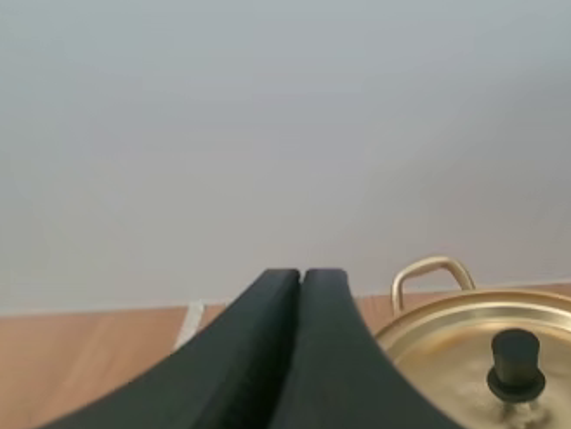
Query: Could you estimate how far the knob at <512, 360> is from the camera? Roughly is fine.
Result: 31 cm
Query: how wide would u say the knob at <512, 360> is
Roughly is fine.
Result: 2 cm
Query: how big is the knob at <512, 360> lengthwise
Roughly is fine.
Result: 3 cm
